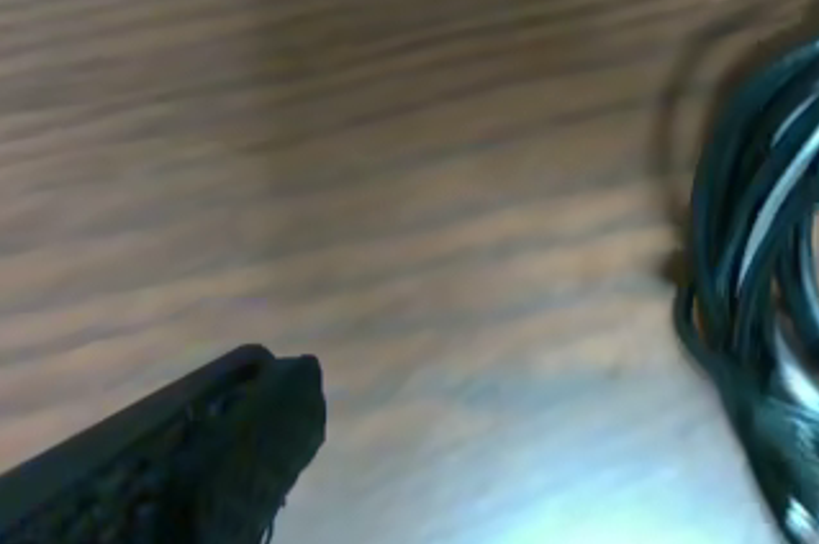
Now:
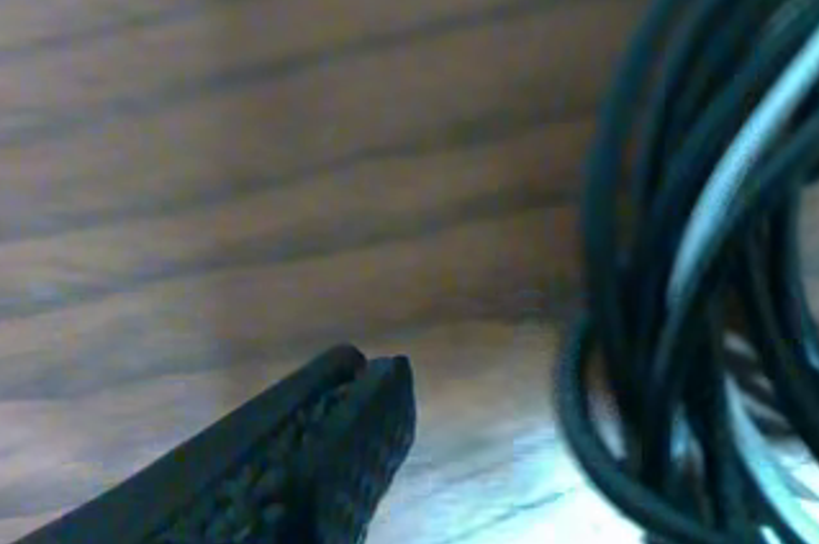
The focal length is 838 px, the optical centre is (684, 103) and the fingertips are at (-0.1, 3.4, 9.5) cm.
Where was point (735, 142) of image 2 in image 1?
[776, 187]
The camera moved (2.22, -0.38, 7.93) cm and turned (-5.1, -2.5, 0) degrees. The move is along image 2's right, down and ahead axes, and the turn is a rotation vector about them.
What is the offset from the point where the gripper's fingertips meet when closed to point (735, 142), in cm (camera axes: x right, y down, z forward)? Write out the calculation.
Match in image 1: (776, 187)
Lens distortion: small
Corrected for the turn = (776, 187) rotated by (5.1, 2.5, 0) degrees = (813, 112)
Parallax in x = 813 − 735 = 78 px
Pixels from centre = 813 − 684 = 129 px
Depth = (focal length × move right − pixels from centre × move ahead) / parallax = (838 × 2.22 − 129 × 7.93) / 78 = (1860.36 − 1022.97) / 78 = 837.39 / 78 = 10.7 cm
Right of the camera = (x − centre x) × depth / focal length = (735 − 684) × 10.7 / 838 = 0.7 cm
Down from the camera = (y − centre y) × depth / focal length = (142 − 103) × 10.7 / 838 = 0.5 cm
From the fingertips = (right, down, depth) − fingertips = (0.7, 0.5, 10.7) − (-0.1, 3.4, 9.5) = (0.8, -2.9, 1.2) cm
Would closing now pinch that exact spot? no
